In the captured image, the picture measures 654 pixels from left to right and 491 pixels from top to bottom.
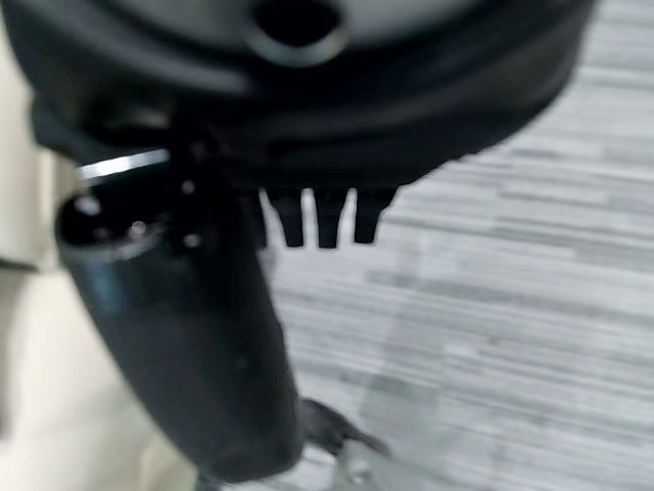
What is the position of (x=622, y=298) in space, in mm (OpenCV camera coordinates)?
(518, 74, 532)

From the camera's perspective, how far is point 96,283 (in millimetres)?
64

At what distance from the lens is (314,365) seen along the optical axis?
23.81 inches

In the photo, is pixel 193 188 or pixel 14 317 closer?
pixel 193 188

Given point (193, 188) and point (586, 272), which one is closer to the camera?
point (193, 188)

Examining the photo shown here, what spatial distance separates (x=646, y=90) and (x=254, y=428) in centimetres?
95.9

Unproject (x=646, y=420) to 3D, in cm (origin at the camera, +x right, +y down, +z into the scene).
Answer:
(50.9, 26.1, 47.5)

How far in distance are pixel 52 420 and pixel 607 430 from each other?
74.0 centimetres

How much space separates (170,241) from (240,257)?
1.7cm

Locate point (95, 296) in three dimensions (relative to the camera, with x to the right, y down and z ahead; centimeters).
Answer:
(-4.9, 0.9, 6.6)

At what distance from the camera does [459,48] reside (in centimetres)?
4.8

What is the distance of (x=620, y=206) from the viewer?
575 millimetres

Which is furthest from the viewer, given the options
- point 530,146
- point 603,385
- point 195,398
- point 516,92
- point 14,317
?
point 530,146

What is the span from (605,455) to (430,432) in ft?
0.870

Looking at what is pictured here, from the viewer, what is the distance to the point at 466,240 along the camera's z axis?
2.001ft

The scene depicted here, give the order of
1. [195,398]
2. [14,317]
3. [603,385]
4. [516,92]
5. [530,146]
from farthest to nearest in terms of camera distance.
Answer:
[530,146] > [603,385] > [14,317] > [195,398] > [516,92]

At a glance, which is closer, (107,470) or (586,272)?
(107,470)

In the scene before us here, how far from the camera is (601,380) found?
50.5 centimetres

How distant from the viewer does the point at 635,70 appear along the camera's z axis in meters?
0.643

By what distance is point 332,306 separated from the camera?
62.9 centimetres

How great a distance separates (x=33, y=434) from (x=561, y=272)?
2.504ft

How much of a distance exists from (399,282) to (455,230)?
155mm

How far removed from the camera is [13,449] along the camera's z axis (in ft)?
0.872
